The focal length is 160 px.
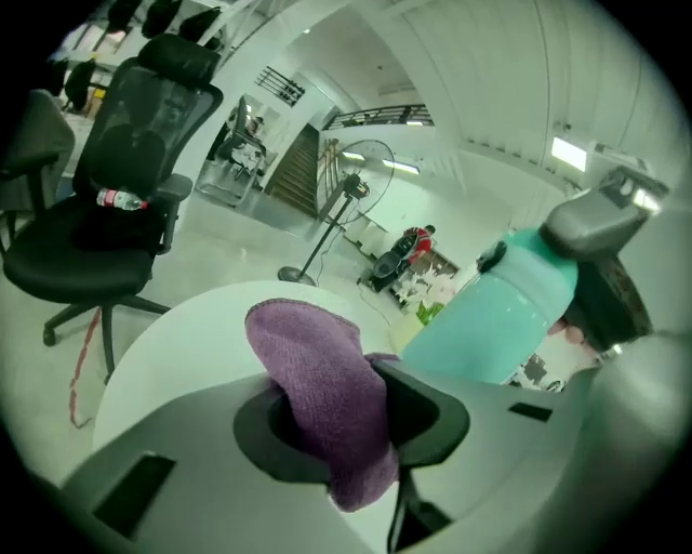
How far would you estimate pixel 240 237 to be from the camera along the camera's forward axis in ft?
4.77

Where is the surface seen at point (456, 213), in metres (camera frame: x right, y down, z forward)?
(2.183, -1.325, 2.900)

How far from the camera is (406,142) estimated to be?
2.90 meters

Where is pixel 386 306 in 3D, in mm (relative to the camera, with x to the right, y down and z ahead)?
(593, 481, 2651)

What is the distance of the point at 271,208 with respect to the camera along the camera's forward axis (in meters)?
2.17

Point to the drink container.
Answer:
[492,315]

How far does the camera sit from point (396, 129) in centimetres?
271.3

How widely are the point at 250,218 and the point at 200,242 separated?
1.719ft

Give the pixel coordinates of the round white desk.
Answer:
(178,337)

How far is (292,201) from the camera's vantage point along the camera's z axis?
343.5 centimetres

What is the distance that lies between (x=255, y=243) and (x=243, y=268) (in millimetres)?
431

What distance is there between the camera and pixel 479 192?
2585mm

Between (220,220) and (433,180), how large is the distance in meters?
4.19

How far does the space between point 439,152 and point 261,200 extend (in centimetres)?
333.4

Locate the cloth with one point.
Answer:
(321, 380)

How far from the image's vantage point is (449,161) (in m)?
2.51

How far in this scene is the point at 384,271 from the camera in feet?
9.65

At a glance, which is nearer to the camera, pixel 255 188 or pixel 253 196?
pixel 253 196

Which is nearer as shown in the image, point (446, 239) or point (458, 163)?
point (458, 163)
